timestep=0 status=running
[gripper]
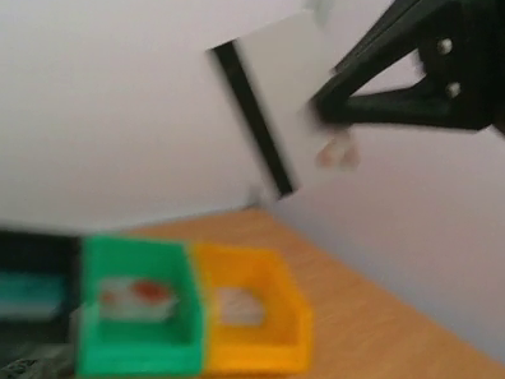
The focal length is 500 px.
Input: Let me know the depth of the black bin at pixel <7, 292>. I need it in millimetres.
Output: 562 mm.
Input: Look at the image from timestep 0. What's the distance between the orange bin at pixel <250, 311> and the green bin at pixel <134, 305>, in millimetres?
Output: The distance is about 147 mm.
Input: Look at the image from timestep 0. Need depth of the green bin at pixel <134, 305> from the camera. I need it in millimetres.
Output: It's 583 mm away.
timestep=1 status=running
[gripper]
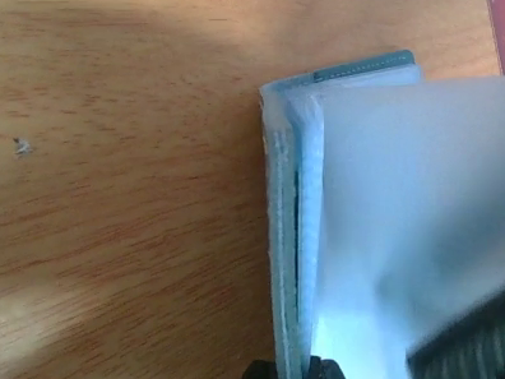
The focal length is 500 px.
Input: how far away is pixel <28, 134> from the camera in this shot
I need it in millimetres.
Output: About 100 mm from the camera.
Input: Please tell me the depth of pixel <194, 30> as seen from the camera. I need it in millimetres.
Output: 125 mm.
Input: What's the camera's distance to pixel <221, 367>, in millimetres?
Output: Looks like 132 mm.
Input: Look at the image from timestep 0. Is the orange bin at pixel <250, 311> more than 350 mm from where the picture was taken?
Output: yes
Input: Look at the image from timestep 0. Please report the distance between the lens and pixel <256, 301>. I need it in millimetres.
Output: That's 663 mm.
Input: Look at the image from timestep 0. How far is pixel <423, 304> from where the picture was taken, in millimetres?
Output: That's 817 mm.
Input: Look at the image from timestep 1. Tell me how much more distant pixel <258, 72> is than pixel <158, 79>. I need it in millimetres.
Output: It's 21 mm deeper.
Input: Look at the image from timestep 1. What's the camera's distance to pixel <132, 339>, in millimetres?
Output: The camera is 114 mm from pixel <132, 339>.
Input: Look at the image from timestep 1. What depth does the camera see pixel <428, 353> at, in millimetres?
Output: 96 mm.
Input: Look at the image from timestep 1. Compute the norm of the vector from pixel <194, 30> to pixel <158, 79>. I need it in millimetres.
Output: That's roughly 17 mm.
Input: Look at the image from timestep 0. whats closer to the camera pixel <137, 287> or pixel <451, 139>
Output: Pixel <137, 287> is closer to the camera.
